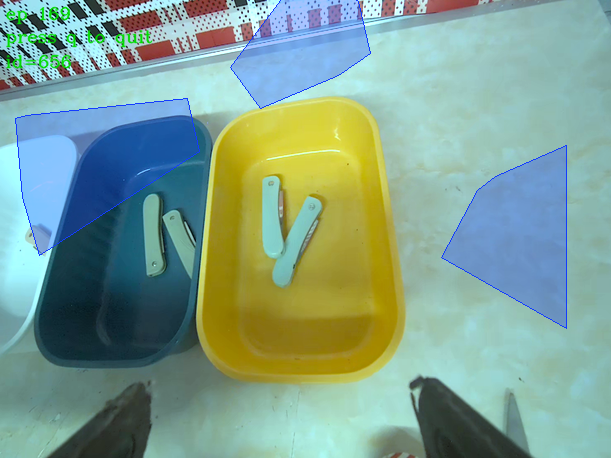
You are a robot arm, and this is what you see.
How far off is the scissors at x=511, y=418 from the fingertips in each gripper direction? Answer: From the current fingertip position, the scissors at x=511, y=418 is reached by moving 7.3 in to the right, 5.0 in down and 3.2 in forward.
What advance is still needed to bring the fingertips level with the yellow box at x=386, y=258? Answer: The gripper's remaining advance to be level with the yellow box at x=386, y=258 is 5.6 in.
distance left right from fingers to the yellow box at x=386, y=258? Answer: I need to move sideways to line up with the yellow box at x=386, y=258, and the move is 3.4 in to the right.
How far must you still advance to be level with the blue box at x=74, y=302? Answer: Along the tool axis, the blue box at x=74, y=302 sits beyond the tool tip by 7.1 in.
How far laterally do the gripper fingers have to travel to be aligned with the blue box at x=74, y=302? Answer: In the left-right direction, the blue box at x=74, y=302 is displaced from the claw by 8.8 in to the left.
